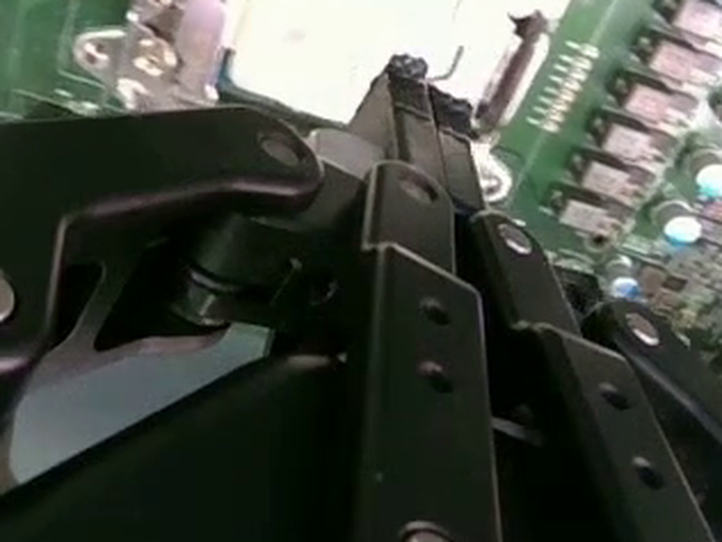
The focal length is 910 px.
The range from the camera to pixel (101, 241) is 8.9 centimetres.
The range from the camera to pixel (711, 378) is 11.6 centimetres.
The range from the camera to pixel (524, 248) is 12.3 centimetres.
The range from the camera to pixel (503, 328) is 10.6 centimetres.
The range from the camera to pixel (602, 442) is 8.6 centimetres.
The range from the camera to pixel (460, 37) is 18.4 centimetres.
